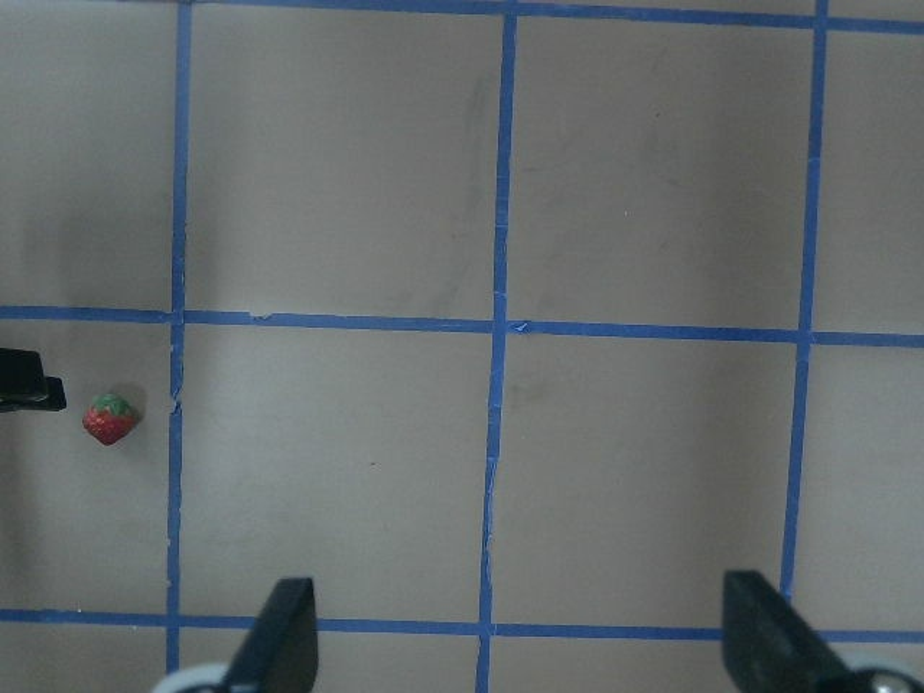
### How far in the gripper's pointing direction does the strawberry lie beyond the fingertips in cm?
32

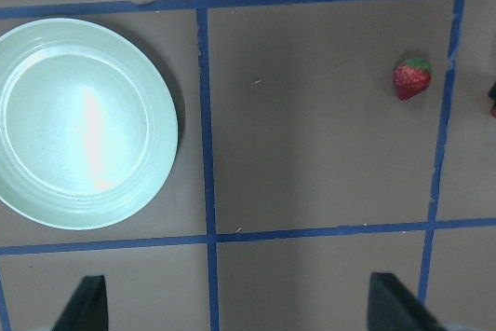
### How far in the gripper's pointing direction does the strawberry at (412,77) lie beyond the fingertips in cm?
26

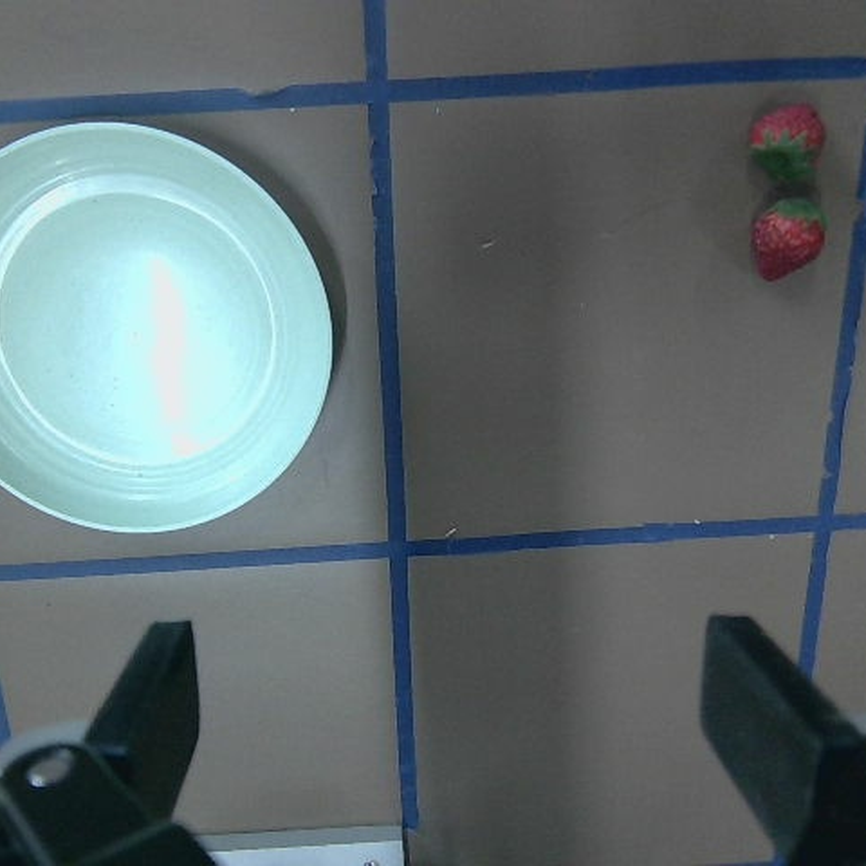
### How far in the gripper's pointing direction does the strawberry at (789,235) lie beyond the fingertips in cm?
26

